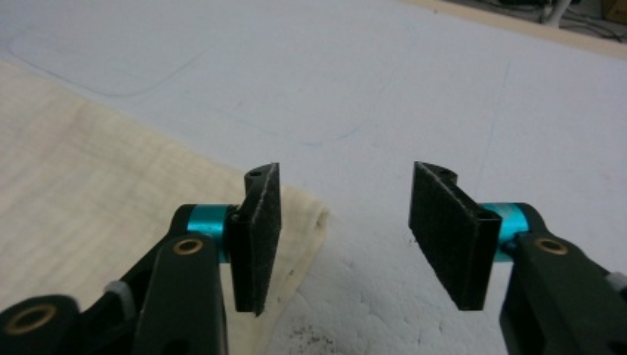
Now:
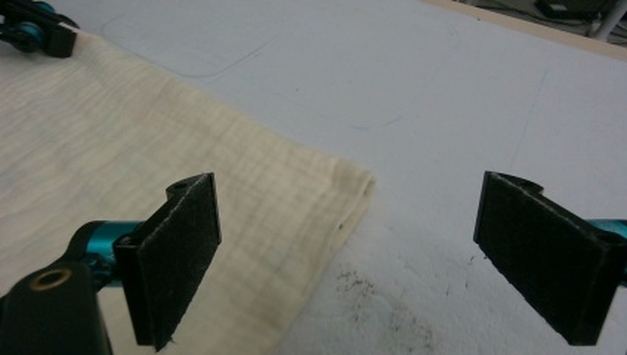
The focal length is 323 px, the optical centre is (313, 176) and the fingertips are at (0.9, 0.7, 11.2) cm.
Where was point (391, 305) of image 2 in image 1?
out of view
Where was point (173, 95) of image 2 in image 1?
[88, 123]
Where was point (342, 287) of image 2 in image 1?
[295, 348]
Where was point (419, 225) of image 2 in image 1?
[382, 258]
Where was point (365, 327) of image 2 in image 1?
out of view
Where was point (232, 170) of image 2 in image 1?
[159, 213]
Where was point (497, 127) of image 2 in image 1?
[462, 132]
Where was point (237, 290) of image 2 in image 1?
out of view
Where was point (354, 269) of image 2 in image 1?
[309, 323]
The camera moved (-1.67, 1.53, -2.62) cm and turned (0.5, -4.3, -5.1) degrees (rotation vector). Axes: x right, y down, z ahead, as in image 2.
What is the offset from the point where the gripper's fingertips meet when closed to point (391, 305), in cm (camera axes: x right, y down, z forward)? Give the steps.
Same point in image 1: out of view, so can't triangulate
Depth by eye ≈ 14.0 cm
Right of the camera = (x - centre x) · depth / focal length = (391 - 313) · 14.0 / 323 = 3.4 cm
Down from the camera = (y - centre y) · depth / focal length = (305 - 176) · 14.0 / 323 = 5.6 cm
Offset = (right, down, depth) - fingertips = (3.4, 5.6, 14.0) - (0.9, 0.7, 11.2) = (2.5, 4.9, 2.8) cm
Is that point where the fingertips would close? no
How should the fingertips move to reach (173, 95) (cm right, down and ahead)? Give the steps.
Same point in image 1: (88, 123)
Lens distortion: small
With the camera's turn undone = (88, 123) rotated by (-0.5, 4.3, 5.1) degrees = (128, 110)
Parallax in x = 128 - 173 = -45 px
Pixels from centre = 128 - 313 = -185 px
Depth = (focal length · move right - pixels from centre · move ahead) / parallax = (323 · (-1.67) - (-185) · (-2.62)) / (-45) = (-539.41 - 484.7) / (-45) = -1024.11 / (-45) = 22.8 cm
Right of the camera = (x - centre x) · depth / focal length = (173 - 313) · 22.8 / 323 = -9.9 cm
Down from the camera = (y - centre y) · depth / focal length = (95 - 176) · 22.8 / 323 = -5.7 cm
Offset = (right, down, depth) - fingertips = (-9.9, -5.7, 22.8) - (0.9, 0.7, 11.2) = (-10.8, -6.4, 11.6) cm
Is that point where the fingertips would close? no
